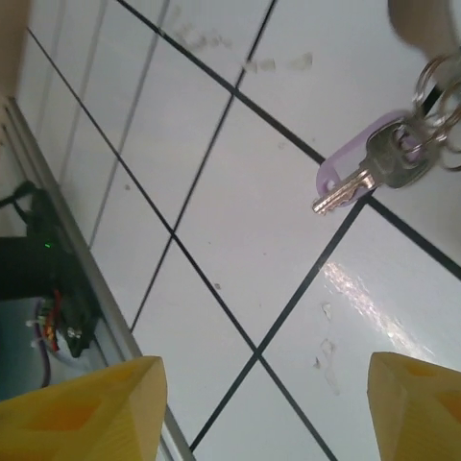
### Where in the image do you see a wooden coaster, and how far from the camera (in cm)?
Not found.

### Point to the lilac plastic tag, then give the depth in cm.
(340,168), 16 centimetres

